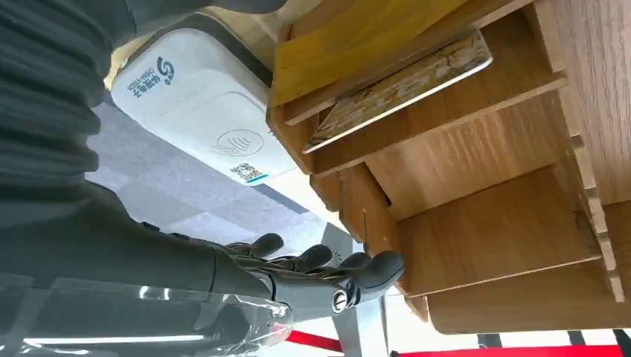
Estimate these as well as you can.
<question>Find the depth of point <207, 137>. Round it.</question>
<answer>Maybe 21 cm.</answer>
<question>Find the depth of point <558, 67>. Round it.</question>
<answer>Maybe 10 cm.</answer>
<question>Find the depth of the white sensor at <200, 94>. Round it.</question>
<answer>Maybe 18 cm.</answer>
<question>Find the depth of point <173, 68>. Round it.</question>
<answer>Maybe 16 cm.</answer>
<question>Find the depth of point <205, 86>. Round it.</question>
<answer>Maybe 17 cm.</answer>
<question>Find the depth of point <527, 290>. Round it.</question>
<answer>Maybe 18 cm.</answer>
